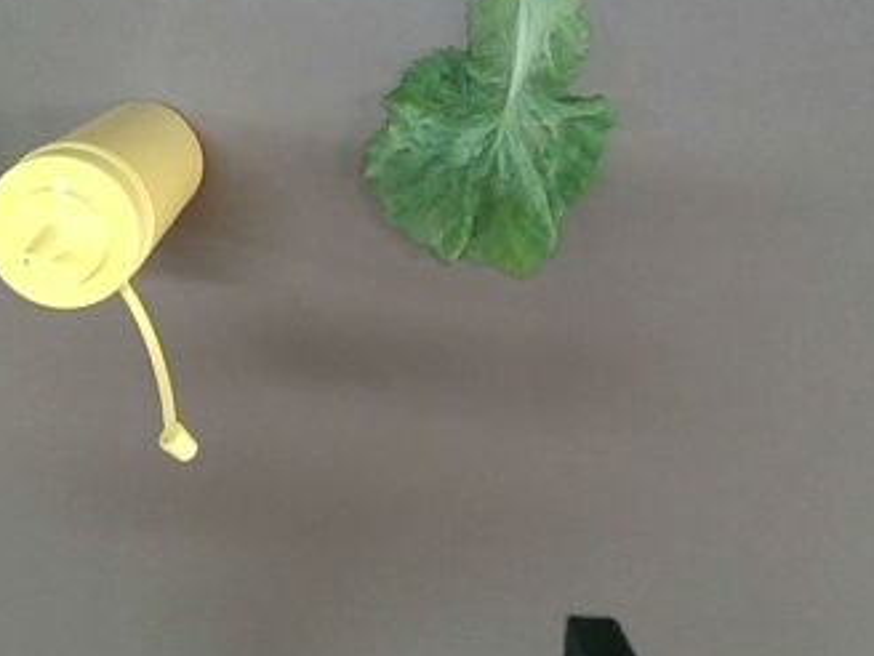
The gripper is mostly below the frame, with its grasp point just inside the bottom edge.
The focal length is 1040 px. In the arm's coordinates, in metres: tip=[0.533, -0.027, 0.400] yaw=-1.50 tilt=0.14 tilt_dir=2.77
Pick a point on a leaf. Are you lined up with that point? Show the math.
Leaf: pixel (483, 153)
Spot straight below the gripper: (358, 191)
Error right in the picture: about 0.065 m
Error up in the picture: about 0.023 m
Picture right, in the arm's axes = (cos(yaw), sin(yaw)) = (cos(-1.50), sin(-1.50)) = (0.071, -0.997)
Picture up, in the arm's axes = (-sin(yaw), cos(yaw)) = (0.997, 0.071)
Move = error right * picture right + error up * picture up = 0.065 * (0.071, -0.997) + 0.023 * (0.997, 0.071) = (0.028, -0.063) m
Target = tip + move = (0.533, -0.027) + (0.028, -0.063) = (0.561, -0.090) m
Length of the move = sqrt(0.028^2 + (-0.063)^2) = 0.069 m
Lined up (within 0.02 m)? 0.069 >= 0.02, so no
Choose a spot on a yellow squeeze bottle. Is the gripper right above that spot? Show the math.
Yellow squeeze bottle: pixel (81, 212)
Spot straight below the gripper: (358, 191)
Error right in the picture: about -0.099 m
Error up in the picture: about 0.023 m (measured parallel to the ground, though from here the point appears below the landing spot)
Picture right, in the arm's axes = (cos(yaw), sin(yaw)) = (cos(-1.50), sin(-1.50)) = (0.071, -0.997)
Picture up, in the arm's axes = (-sin(yaw), cos(yaw)) = (0.997, 0.071)
Move = error right * picture right + error up * picture up = -0.099 * (0.071, -0.997) + 0.023 * (0.997, 0.071) = (0.016, 0.100) m
Target = tip + move = (0.533, -0.027) + (0.016, 0.100) = (0.549, 0.073) m
Length of the move = sqrt(0.016^2 + 0.100^2) = 0.101 m
Lined up (within 0.02 m)? 0.101 >= 0.02, so no
